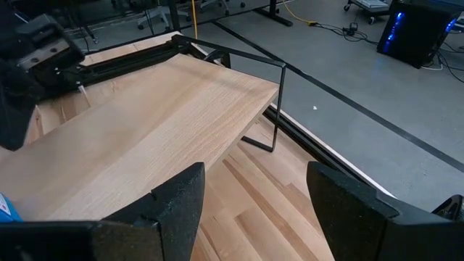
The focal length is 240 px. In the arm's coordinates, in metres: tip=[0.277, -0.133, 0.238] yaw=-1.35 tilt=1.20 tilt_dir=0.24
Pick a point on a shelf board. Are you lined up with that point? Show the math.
Shelf board: pixel (145, 124)
Spot straight below the gripper: (255, 256)
Gap right in the image: about -0.128 m
Gap up in the image: about 0.149 m
Image right, in the arm's axes = (cos(yaw), sin(yaw)) = (cos(-1.35), sin(-1.35)) = (0.219, -0.976)
Image up, in the arm's axes = (-sin(yaw), cos(yaw)) = (0.976, 0.219)
Move = gap right * image right + gap up * image up = -0.128 * (0.219, -0.976) + 0.149 * (0.976, 0.219) = (0.117, 0.158) m
Goal = tip + move = (0.277, -0.133) + (0.117, 0.158) = (0.394, 0.025) m
Length of the move = sqrt(0.117^2 + 0.158^2) = 0.197 m
Lined up (within 0.02 m)? 0.197 >= 0.02, so no
